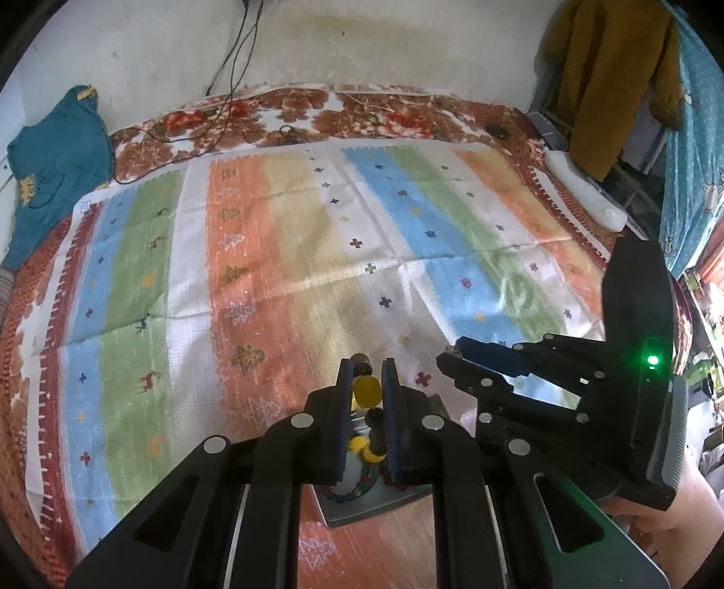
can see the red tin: no
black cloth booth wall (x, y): not in the image
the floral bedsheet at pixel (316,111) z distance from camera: 70 centimetres
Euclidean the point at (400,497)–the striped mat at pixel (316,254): 34 centimetres
